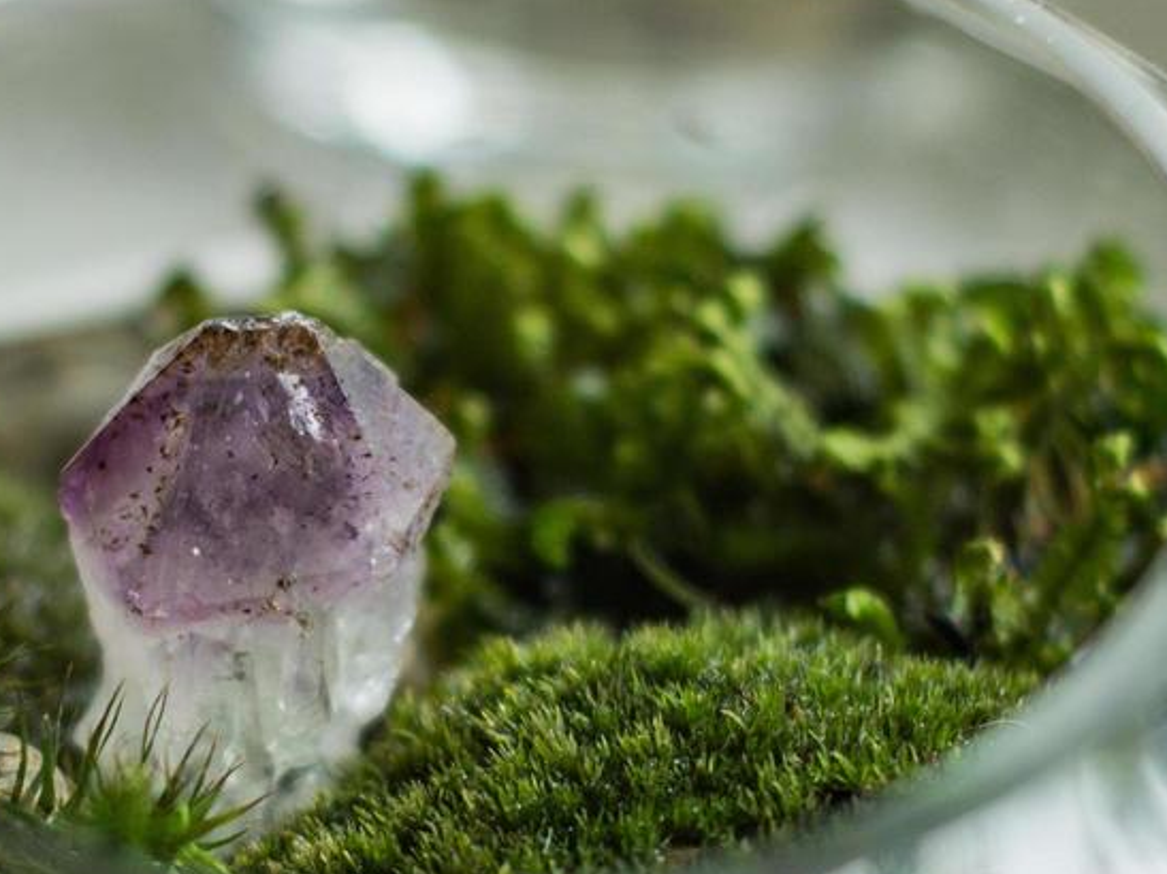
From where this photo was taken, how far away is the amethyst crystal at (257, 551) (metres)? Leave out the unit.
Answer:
0.281
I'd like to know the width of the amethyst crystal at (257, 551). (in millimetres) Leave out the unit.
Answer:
21
